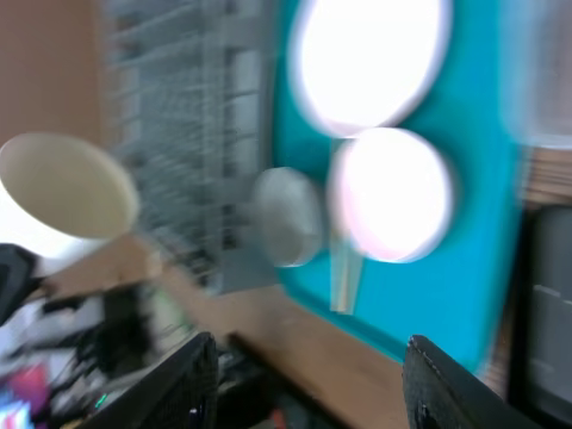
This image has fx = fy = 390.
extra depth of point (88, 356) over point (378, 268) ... 270.5 cm
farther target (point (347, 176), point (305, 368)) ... point (305, 368)
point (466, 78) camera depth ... 31.6 cm
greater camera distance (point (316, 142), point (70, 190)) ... point (316, 142)
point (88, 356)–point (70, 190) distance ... 335.5 cm
